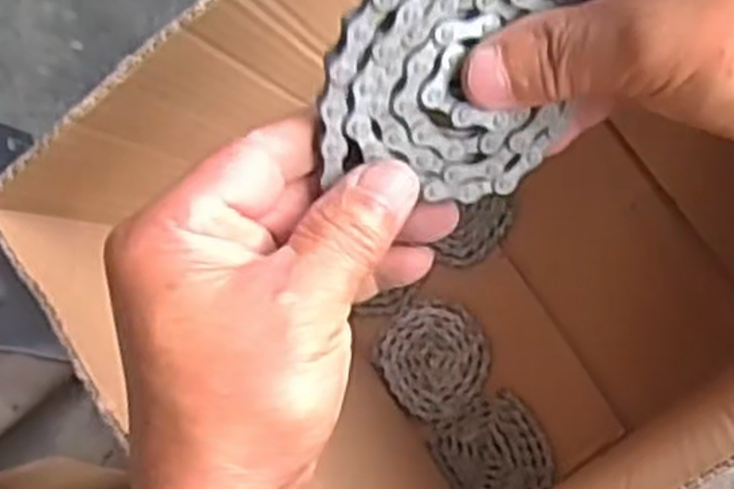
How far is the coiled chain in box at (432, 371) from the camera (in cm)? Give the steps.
Opposite edges: (432, 302), (432, 424)
Real size ≈ 10.5 cm
Size in pixels = 424 - 302 = 122 px
Focal length ≈ 940 px
Distance from the camera = focal length · real size / size in pixels = 940 · 10.5 / 122 = 80.9 cm
